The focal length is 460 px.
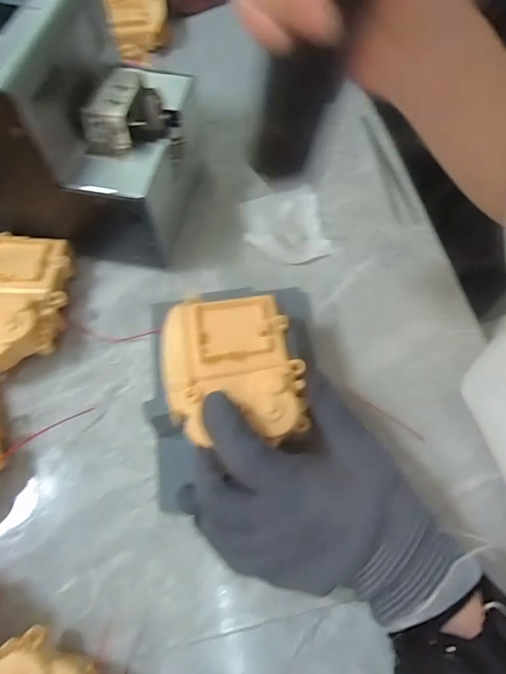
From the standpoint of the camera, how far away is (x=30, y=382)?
0.316 meters

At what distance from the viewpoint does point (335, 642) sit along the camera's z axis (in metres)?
0.252

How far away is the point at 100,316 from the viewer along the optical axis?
0.337 m

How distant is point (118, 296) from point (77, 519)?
15.1cm

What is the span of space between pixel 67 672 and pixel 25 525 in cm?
8.3

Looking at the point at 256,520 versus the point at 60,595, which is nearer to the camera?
the point at 256,520

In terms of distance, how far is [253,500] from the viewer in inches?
8.62

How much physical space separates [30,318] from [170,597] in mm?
185

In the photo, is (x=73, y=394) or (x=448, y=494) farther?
(x=73, y=394)

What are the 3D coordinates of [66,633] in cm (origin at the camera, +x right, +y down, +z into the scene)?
(-9.7, 15.5, 25.7)

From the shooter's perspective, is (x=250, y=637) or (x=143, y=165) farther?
(x=143, y=165)

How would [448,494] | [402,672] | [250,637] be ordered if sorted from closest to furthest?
[402,672], [250,637], [448,494]

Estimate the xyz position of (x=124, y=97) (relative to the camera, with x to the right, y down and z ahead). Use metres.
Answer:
(-0.083, -0.155, 0.290)

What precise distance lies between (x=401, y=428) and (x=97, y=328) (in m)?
0.222

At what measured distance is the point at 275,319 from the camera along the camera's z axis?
0.270 m

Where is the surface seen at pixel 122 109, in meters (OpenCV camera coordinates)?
(-0.083, -0.146, 0.287)

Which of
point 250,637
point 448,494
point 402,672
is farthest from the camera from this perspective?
point 448,494

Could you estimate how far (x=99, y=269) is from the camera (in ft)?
1.160

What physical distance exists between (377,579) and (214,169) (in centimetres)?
33.1

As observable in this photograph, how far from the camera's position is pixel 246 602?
0.260m

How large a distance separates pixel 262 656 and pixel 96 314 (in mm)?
235

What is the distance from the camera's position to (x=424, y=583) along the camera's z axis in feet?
0.710

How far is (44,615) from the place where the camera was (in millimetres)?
260
